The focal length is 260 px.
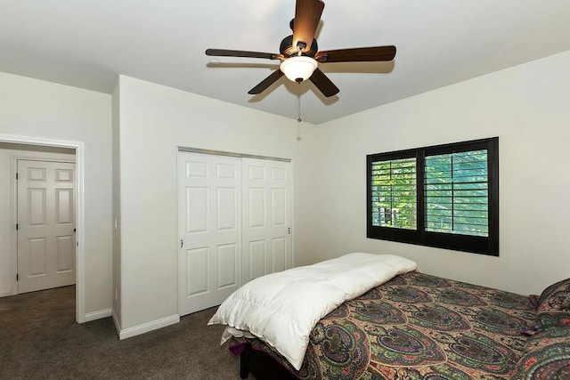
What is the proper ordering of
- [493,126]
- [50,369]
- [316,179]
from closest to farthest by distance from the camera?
[50,369] < [493,126] < [316,179]

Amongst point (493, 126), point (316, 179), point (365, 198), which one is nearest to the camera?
point (493, 126)

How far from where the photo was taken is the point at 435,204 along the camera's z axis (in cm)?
303

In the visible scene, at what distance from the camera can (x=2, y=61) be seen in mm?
2395

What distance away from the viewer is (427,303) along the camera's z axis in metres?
1.83

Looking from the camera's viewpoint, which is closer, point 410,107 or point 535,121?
point 535,121

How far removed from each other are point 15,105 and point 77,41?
1251 mm

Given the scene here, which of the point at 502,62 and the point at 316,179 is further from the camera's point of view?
the point at 316,179

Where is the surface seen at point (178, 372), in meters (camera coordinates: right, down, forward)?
(-0.86, 1.47, 2.13)

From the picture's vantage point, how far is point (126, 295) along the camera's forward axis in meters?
2.67

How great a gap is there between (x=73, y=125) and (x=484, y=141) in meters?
4.40

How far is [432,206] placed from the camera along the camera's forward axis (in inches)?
120

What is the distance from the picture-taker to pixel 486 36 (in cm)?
205

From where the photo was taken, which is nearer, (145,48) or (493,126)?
(145,48)

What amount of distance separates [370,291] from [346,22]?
1.99 meters

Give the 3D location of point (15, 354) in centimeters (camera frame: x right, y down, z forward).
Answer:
(-240, 147, 235)

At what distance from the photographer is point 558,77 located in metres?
2.29

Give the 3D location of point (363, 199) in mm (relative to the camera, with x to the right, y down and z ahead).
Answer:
(1118, 139, 3750)

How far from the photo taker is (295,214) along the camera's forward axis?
4184 millimetres

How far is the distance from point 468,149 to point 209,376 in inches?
127

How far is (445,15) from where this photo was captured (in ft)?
5.94

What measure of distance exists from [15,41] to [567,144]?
4605 mm

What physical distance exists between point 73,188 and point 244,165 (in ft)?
9.78
